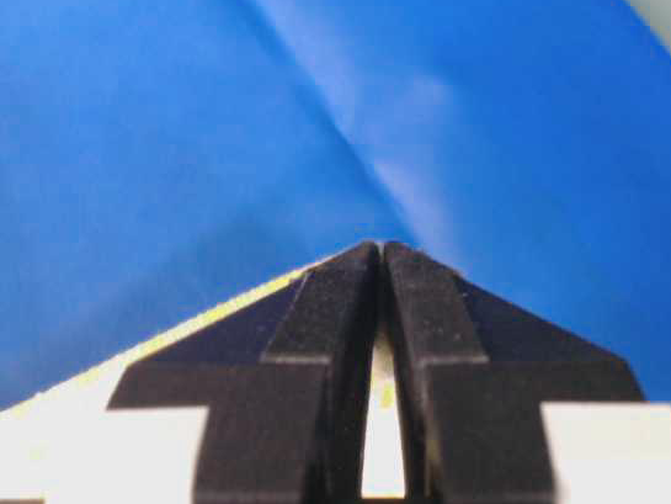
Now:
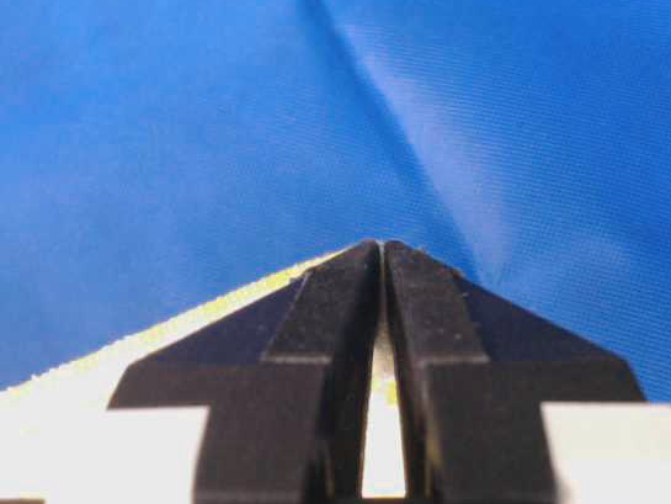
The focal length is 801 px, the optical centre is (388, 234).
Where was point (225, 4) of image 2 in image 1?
out of view
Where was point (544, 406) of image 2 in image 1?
on the gripper
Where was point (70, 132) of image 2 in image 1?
out of view
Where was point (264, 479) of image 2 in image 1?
on the gripper
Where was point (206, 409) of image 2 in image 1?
on the gripper
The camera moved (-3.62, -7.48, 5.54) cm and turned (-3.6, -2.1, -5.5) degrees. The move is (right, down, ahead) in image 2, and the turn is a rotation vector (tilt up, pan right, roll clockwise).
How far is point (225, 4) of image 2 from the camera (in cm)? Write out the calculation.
Match in image 1: out of view, so can't triangulate
Estimated depth ≈ 29.1 cm
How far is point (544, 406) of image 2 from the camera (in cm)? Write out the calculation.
Match in image 1: it moves with the camera, so can't triangulate
Estimated depth ≈ 7.9 cm
